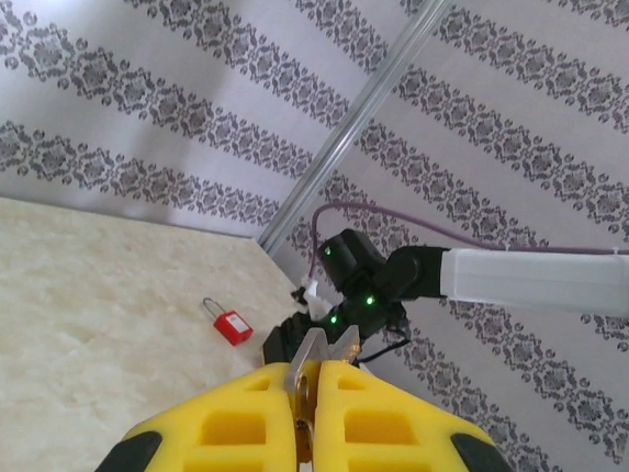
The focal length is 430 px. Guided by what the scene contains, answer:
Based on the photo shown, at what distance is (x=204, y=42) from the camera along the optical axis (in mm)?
621

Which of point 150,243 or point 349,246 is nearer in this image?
point 349,246

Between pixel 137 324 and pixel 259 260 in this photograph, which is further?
pixel 259 260

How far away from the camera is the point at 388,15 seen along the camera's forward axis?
2.699 feet

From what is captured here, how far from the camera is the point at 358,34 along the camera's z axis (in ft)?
2.644

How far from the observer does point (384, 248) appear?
0.882 meters

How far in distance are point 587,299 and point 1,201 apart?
2.255ft

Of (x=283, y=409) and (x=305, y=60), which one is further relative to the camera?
(x=305, y=60)

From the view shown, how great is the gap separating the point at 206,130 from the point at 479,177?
49.4cm

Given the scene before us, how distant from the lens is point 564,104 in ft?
2.405

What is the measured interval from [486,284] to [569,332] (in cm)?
34.9

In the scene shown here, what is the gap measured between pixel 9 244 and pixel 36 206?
10.5cm

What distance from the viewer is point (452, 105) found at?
836 mm

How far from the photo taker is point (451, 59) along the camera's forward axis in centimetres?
84.5

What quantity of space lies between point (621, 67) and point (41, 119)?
867 mm

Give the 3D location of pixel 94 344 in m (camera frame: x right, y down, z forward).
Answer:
(-0.237, 0.117, 0.458)

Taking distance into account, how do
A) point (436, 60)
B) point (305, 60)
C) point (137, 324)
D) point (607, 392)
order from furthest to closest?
point (436, 60) → point (305, 60) → point (607, 392) → point (137, 324)

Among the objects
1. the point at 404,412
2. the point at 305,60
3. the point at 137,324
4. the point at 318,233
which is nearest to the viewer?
the point at 404,412

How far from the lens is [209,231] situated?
34.85 inches

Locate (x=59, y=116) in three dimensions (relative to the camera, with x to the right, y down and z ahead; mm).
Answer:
(-336, -157, 552)

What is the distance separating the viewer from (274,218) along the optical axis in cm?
100.3

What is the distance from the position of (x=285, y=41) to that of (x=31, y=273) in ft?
1.689

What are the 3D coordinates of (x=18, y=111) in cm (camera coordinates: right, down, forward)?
(-36.7, -15.4, 51.6)
